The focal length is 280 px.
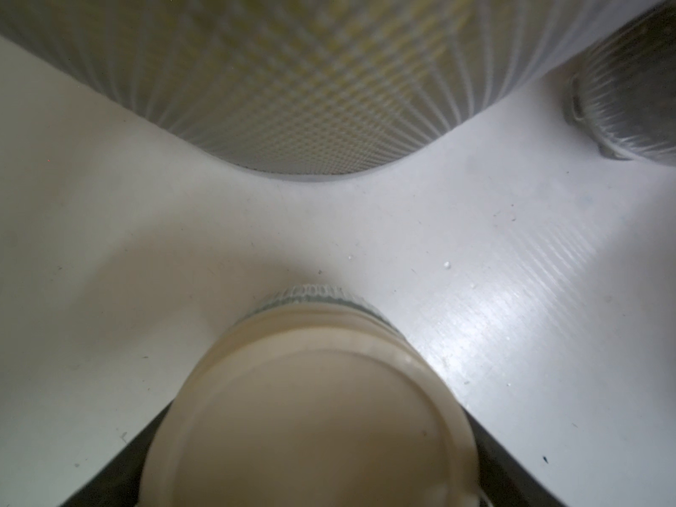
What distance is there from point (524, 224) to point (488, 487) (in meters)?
0.118

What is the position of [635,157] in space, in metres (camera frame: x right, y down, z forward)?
(0.133, -0.041, 0.140)

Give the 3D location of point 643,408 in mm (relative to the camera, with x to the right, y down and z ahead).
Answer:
(159, 76, 163)

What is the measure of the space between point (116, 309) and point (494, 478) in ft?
0.533

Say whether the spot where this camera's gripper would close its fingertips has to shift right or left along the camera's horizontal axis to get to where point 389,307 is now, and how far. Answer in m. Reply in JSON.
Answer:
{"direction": "right", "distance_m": 0.033}

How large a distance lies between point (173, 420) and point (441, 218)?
13.3cm

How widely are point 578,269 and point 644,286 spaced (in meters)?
0.036

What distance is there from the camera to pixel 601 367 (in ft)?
0.524

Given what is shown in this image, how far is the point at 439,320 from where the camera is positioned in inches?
5.87

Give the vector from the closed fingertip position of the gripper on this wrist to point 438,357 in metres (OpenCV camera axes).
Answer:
(0.059, -0.001, 0.055)

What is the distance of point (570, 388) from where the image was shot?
15.9cm

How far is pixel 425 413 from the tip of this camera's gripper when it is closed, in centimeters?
4.2

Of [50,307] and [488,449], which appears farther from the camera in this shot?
[50,307]

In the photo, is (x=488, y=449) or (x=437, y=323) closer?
(x=488, y=449)

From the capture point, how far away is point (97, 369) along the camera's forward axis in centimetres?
13.3

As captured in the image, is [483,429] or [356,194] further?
[356,194]

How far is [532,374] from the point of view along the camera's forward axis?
15.6 cm

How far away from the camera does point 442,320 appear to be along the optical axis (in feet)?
0.489

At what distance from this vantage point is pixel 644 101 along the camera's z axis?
0.121m

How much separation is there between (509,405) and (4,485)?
0.865ft

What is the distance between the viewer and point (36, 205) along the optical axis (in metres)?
0.127

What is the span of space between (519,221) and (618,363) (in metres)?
0.088

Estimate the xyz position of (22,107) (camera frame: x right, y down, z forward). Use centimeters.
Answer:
(-15.4, -6.7, 12.5)

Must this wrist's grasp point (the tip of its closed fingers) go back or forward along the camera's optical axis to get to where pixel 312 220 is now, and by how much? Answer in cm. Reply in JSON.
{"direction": "forward", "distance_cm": 4.5}

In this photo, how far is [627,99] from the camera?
0.126 meters
